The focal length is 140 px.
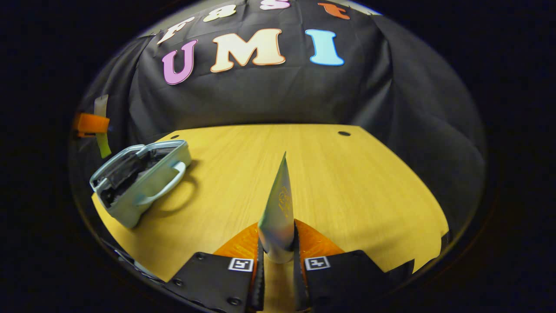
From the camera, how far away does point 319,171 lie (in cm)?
31.5

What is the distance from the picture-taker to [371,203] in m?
0.216

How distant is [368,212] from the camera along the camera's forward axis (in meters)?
0.198

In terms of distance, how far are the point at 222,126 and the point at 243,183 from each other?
0.496 m

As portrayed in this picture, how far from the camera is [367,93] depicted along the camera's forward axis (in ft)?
1.800

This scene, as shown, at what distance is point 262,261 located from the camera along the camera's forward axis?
0.070m

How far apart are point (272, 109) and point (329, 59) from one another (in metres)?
0.415

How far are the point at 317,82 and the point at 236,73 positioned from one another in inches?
14.99

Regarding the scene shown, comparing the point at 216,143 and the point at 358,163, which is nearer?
the point at 358,163

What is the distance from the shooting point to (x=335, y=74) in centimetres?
50.0

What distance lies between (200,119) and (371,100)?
0.951m

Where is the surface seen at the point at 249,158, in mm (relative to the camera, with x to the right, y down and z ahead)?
(-81, -7, 381)

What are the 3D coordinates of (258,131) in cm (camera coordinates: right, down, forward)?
(-8.2, -14.0, 56.8)

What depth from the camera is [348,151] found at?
0.400 metres

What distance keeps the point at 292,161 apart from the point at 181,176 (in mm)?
274

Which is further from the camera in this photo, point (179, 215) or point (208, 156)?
point (208, 156)

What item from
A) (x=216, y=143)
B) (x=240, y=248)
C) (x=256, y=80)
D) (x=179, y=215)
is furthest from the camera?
(x=256, y=80)

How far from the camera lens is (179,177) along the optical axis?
0.778 ft

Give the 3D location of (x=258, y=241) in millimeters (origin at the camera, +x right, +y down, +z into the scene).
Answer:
(-16, 76, 96)

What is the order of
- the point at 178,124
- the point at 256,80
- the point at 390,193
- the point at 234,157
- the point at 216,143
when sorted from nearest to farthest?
1. the point at 390,193
2. the point at 234,157
3. the point at 216,143
4. the point at 256,80
5. the point at 178,124

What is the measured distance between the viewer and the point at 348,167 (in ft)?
1.065

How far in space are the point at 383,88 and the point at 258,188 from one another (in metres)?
0.888

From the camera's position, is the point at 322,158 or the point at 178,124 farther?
the point at 178,124
